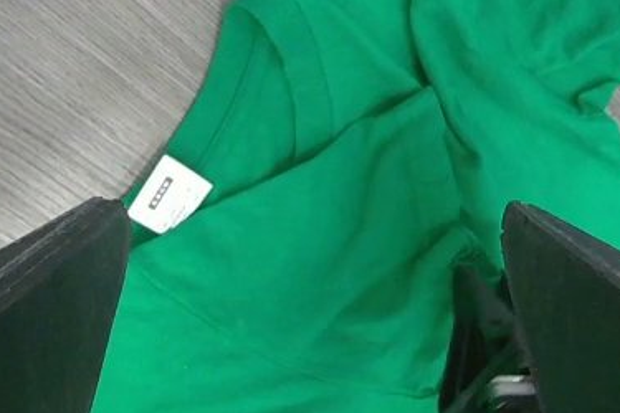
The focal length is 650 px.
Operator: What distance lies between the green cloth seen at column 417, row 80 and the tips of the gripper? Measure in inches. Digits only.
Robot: 7.9
